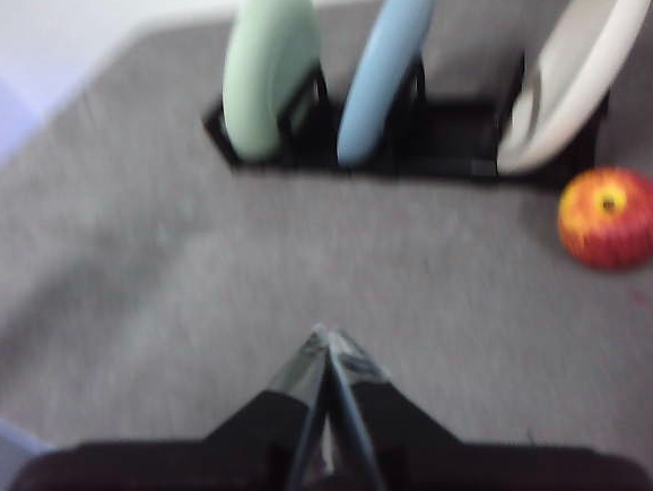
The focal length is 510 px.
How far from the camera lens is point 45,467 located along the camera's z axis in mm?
54

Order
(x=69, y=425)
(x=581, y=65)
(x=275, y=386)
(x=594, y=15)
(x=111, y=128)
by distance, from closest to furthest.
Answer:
(x=275, y=386) < (x=581, y=65) < (x=594, y=15) < (x=69, y=425) < (x=111, y=128)

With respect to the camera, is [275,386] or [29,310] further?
[29,310]

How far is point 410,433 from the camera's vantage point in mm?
82

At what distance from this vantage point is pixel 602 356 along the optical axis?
35.8 cm

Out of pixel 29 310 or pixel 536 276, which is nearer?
pixel 536 276

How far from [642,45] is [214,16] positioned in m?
0.78

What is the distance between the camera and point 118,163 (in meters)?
0.76

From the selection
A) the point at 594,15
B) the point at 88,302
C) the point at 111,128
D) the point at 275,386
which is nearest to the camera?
the point at 275,386

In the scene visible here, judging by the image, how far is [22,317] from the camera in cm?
59.5

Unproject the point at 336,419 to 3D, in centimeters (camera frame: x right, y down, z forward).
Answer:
(0.2, 3.7, 10.8)

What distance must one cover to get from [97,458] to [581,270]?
42.2 centimetres

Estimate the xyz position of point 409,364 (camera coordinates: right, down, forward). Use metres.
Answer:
(0.065, 0.094, 0.400)

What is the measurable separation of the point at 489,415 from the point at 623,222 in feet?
0.55

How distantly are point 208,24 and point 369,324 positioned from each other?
0.82 meters

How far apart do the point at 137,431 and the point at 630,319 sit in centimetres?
40.5

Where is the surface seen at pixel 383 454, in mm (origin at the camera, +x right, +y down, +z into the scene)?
(8, 29, 72)

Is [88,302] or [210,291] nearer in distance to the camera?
[210,291]

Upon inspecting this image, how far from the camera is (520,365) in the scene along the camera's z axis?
37.2 cm

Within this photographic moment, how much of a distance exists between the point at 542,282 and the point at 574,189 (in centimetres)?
7.8

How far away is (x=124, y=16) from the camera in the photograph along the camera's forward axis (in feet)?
3.48

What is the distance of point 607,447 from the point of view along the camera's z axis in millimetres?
321

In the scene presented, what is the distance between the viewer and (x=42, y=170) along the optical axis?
825 millimetres
